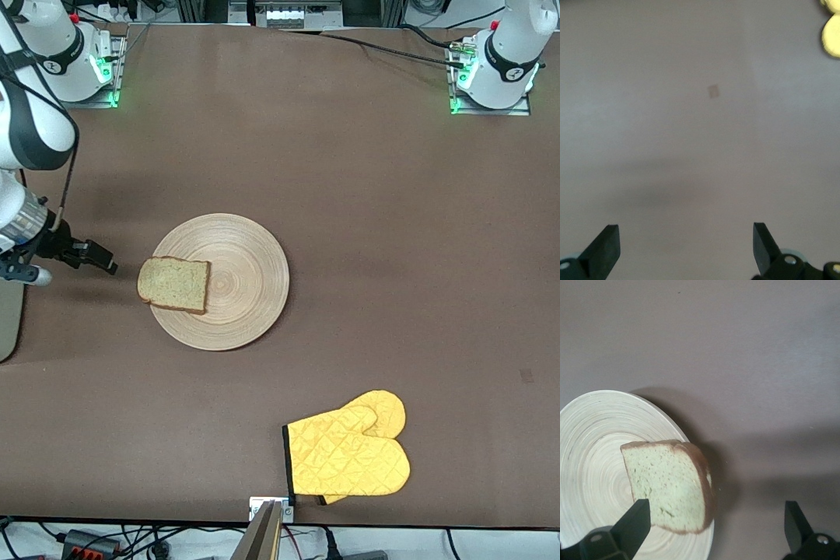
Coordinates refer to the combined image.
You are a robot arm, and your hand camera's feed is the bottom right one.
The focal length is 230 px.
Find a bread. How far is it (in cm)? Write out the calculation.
Location: (668, 484)
Edge pixels: (661, 441), (680, 534)
Apparent span = sqrt((680 - 661)^2 + (534 - 441)^2) = 95 px
True span ≈ 11.5 cm
Distance from the camera = focal length * true span / apparent span = 230 * 11.5 / 95 = 27.8 cm
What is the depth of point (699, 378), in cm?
29.6
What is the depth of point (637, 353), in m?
0.33
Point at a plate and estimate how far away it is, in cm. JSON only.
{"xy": [585, 458], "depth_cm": 36.0}
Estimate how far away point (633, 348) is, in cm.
32.8
